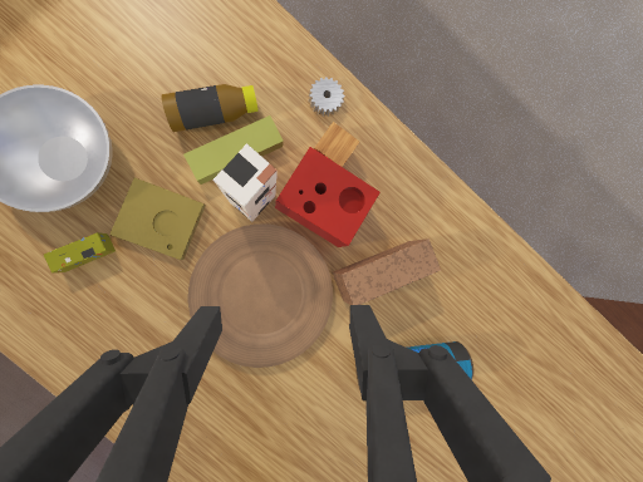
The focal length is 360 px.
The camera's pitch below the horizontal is 81°.
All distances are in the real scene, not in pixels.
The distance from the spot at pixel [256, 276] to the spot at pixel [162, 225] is 13 cm.
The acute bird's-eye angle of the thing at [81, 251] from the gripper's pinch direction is 24°.
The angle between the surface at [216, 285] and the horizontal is 23°.
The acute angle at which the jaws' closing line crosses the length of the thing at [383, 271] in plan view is 21°.
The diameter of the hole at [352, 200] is 3 cm.
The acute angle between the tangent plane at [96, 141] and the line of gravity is 56°.
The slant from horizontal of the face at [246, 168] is 0°.
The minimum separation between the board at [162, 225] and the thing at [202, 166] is 2 cm.
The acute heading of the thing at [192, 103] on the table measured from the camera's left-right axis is 14°.
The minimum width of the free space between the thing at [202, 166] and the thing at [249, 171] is 2 cm.
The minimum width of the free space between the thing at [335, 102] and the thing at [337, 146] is 2 cm.
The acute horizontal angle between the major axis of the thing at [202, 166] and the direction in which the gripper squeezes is 27°.
